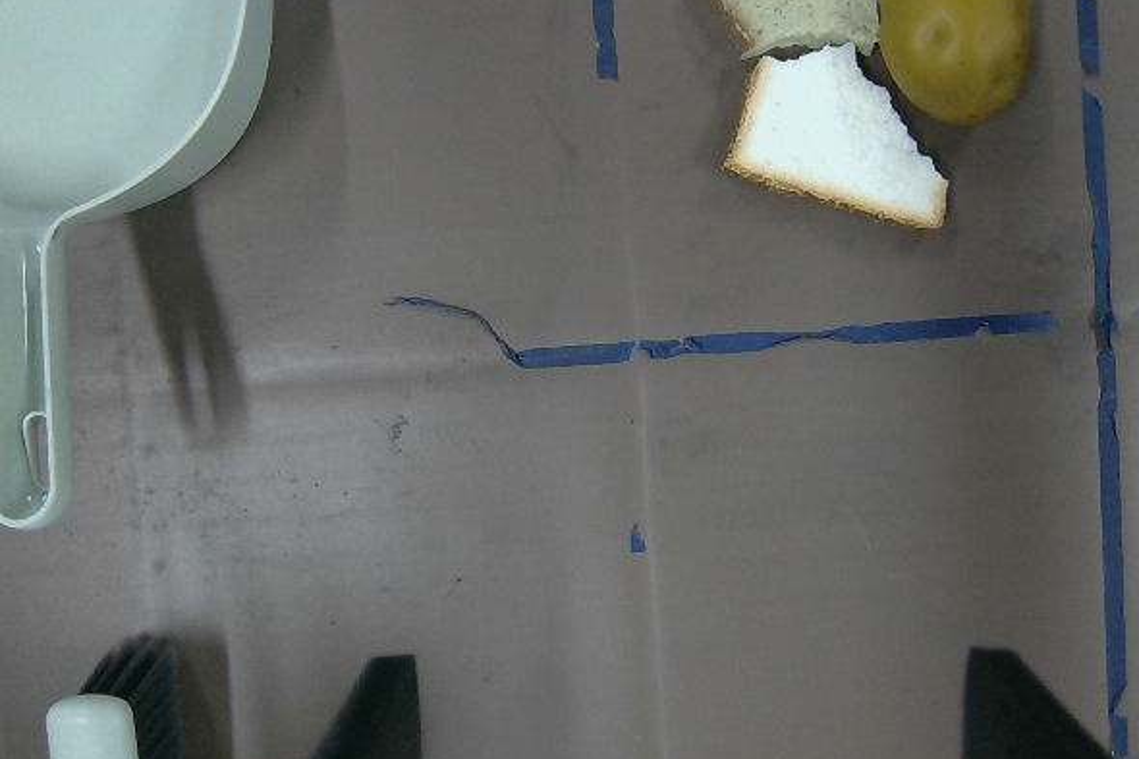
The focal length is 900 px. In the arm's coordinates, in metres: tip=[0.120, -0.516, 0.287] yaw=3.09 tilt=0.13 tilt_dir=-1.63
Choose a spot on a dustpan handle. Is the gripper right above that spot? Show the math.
Dustpan handle: pixel (31, 253)
Where the gripper would land: (648, 475)
Gap right in the picture ≈ -0.262 m
Gap up in the picture ≈ 0.108 m
Picture right, in the arm's axes = (cos(yaw), sin(yaw)) = (cos(3.09), sin(3.09)) = (-0.999, 0.052)
Picture up, in the arm's axes = (-sin(yaw), cos(yaw)) = (-0.052, -0.999)
Move = gap right * picture right + gap up * picture up = -0.262 * (-0.999, 0.052) + 0.108 * (-0.052, -0.999) = (0.256, -0.122) m
Target = tip + move = (0.120, -0.516) + (0.256, -0.122) = (0.376, -0.638) m
Distance to move = sqrt(0.256^2 + (-0.122)^2) = 0.284 m
Lined up (within 0.02 m)? 0.284 >= 0.02, so no
